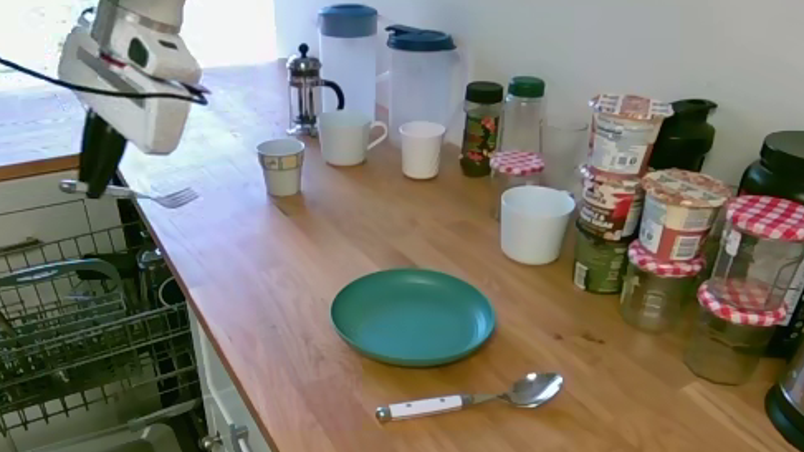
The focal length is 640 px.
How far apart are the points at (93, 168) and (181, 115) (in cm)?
14.1
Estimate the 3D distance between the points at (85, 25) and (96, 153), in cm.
14.0
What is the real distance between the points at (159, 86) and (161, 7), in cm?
8.3
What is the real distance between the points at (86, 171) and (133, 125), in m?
0.116
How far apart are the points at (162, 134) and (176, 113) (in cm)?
2.7
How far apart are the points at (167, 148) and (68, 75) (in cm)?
17.2
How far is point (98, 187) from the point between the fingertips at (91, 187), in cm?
1.3
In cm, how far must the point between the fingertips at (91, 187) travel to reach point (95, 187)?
1.4
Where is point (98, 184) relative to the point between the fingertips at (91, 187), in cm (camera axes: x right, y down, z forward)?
1.2, -0.2, -1.1
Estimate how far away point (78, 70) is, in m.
0.735
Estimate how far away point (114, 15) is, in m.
0.653
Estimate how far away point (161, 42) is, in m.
0.663
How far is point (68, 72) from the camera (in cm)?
74.7
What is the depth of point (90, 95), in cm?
72.6
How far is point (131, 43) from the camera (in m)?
0.651
